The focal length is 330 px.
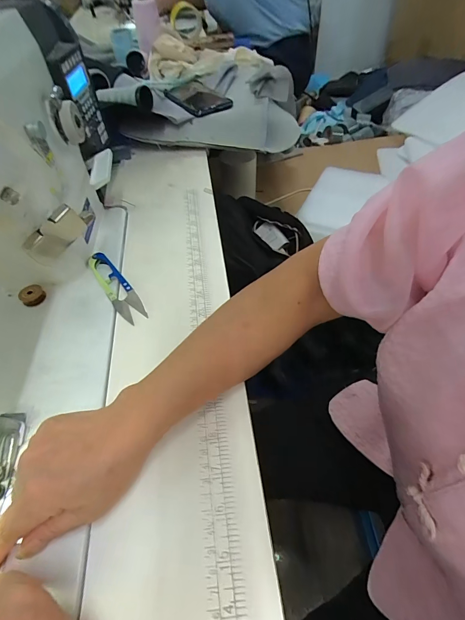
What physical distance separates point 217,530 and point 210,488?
0.085ft

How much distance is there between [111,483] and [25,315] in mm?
235

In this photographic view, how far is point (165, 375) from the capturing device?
0.26 meters

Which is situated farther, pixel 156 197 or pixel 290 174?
pixel 290 174

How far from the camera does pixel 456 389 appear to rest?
207 millimetres

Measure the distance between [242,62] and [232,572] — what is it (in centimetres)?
76.9

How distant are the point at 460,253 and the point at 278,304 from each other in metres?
0.13

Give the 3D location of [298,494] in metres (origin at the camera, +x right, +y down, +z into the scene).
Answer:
(0.090, 0.252, 0.452)

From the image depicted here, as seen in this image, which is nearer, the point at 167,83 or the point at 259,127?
the point at 259,127

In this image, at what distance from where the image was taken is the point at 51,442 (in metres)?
0.22

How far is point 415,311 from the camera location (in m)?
0.22

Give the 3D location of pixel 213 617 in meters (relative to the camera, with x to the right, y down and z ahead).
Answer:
(-0.011, 0.181, 0.195)

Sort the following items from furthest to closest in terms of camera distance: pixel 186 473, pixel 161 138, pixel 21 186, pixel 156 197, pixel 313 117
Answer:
pixel 313 117, pixel 161 138, pixel 156 197, pixel 21 186, pixel 186 473

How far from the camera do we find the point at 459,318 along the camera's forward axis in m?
0.20

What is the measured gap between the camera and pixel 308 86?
1.43 metres

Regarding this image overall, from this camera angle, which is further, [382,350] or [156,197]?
[156,197]

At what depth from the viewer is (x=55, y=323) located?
1.146ft

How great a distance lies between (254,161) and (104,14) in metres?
1.24

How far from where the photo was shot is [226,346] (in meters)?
0.26

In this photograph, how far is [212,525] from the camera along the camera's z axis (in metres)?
0.22

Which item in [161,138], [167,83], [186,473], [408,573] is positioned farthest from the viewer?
[167,83]

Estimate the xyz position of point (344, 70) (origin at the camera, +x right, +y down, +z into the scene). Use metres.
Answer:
(0.507, -1.085, 1.506)

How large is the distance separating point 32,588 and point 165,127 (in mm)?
583
